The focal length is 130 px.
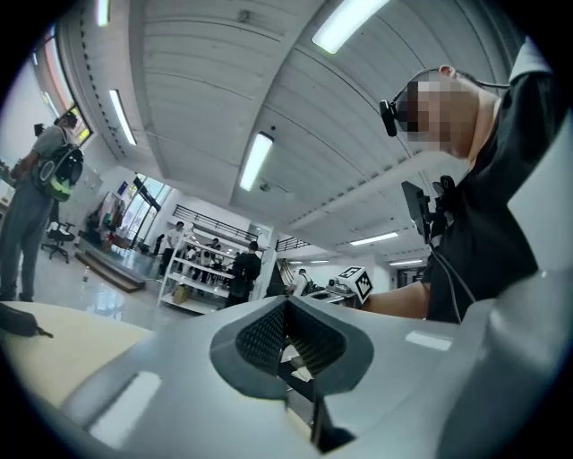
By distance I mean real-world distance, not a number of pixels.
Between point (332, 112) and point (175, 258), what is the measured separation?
11.337 feet

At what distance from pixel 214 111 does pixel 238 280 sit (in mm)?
2613

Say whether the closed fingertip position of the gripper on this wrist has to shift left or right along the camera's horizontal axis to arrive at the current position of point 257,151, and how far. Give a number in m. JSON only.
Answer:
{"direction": "left", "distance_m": 0.366}

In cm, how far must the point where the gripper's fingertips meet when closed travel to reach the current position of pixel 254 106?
173.7

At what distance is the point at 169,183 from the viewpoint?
2.84 metres

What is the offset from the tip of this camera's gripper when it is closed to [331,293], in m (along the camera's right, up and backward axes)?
(0.108, -0.112, -0.206)

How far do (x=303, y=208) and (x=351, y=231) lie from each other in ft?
5.45

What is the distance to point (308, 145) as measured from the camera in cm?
168.3

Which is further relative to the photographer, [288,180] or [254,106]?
[288,180]

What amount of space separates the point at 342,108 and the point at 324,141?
0.49m

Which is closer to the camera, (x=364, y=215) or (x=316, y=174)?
(x=316, y=174)

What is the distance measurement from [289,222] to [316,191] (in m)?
1.76

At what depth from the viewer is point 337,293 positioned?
30.7 centimetres

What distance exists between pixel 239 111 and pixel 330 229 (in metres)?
3.55

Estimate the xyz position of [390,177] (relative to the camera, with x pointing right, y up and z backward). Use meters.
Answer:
(1.503, 0.733, -1.595)

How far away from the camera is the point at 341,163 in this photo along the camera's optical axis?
1.82m

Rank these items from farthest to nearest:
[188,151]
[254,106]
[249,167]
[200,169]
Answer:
[200,169] → [188,151] → [249,167] → [254,106]

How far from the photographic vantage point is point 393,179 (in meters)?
1.58

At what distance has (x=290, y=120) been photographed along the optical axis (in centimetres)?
139.7

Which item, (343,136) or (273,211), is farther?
(273,211)

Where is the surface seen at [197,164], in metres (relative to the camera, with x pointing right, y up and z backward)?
(-1.862, 1.347, -2.375)

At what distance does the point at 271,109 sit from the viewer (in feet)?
4.26

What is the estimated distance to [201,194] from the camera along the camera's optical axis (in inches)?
125.58

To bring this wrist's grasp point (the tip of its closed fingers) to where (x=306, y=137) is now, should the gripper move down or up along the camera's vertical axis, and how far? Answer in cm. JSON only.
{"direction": "up", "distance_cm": 125.7}

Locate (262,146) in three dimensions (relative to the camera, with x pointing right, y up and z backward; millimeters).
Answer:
(-277, 965, -1430)

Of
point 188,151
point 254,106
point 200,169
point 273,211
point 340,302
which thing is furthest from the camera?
point 273,211

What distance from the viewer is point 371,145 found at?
1.41m
